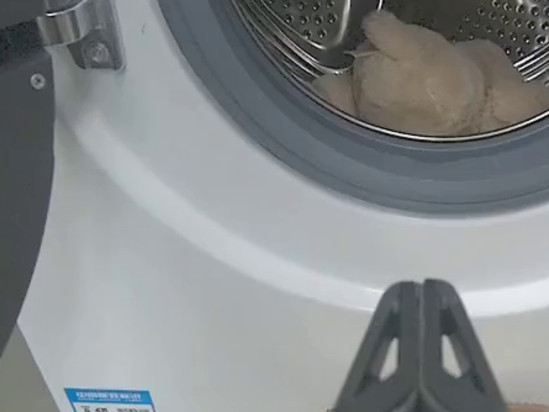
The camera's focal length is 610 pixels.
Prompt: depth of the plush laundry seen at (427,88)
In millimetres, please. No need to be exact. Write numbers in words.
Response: Five hundred forty-four millimetres.

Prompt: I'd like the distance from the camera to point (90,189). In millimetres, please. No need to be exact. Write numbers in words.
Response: Four hundred eighteen millimetres.

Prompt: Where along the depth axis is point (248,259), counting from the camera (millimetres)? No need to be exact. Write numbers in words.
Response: Four hundred forty millimetres.

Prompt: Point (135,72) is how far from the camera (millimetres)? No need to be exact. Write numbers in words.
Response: Three hundred ninety-one millimetres.

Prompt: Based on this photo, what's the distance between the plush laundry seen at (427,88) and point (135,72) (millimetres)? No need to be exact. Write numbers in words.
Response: Two hundred sixty-five millimetres.

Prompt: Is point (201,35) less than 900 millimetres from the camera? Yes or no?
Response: Yes.

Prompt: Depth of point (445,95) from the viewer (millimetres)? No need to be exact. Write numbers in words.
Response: Five hundred forty-five millimetres.

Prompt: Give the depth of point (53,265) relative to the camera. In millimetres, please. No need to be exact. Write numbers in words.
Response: Four hundred sixty millimetres.

